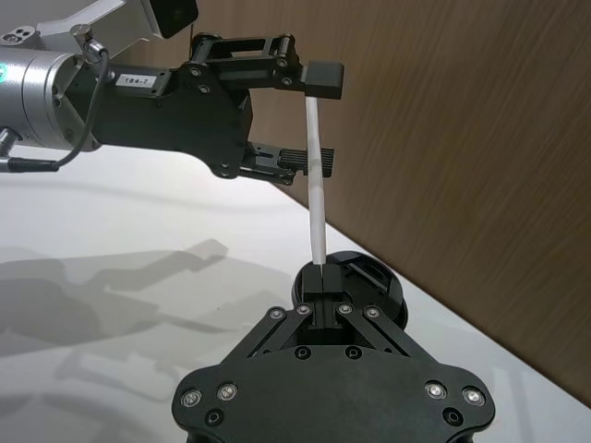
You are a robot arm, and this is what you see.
- How far away from the viewer does the spot at column 342, row 135 sit? No need to be exact.
- 48 cm
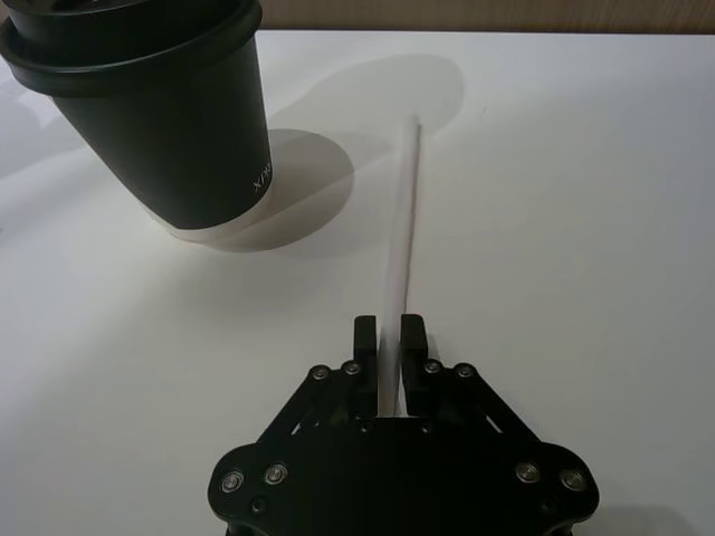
- How far away from the viewer does the straw seen at column 403, row 235 sit? No need to be exact.
- 21 cm
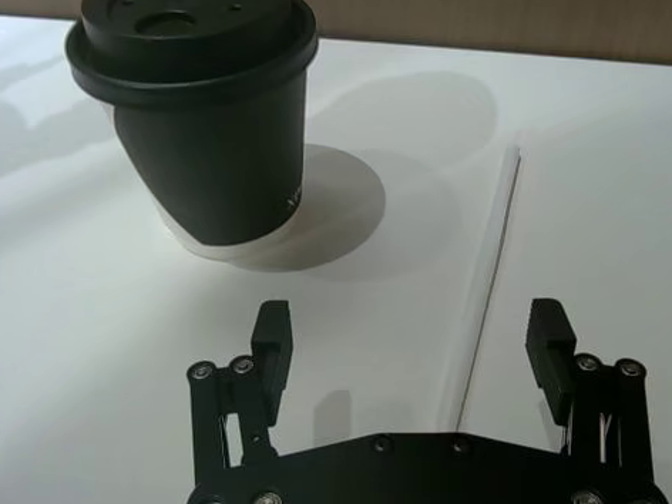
- How far away from the viewer does the spot at column 419, row 405 sit? No need to be exact.
- 21 cm
